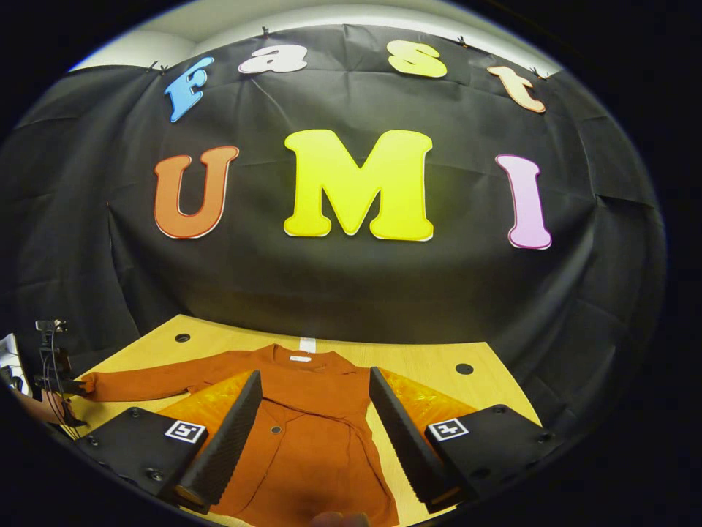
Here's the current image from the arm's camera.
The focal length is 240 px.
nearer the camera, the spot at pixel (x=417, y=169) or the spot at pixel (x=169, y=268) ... the spot at pixel (x=417, y=169)
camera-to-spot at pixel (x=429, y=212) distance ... 20.1 inches
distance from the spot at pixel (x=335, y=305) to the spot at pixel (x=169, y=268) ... 21.0 inches
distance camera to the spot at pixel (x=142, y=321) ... 24.0 inches
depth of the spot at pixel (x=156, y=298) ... 24.6 inches
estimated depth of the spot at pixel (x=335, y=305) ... 23.3 inches
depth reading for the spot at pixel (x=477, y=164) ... 19.2 inches
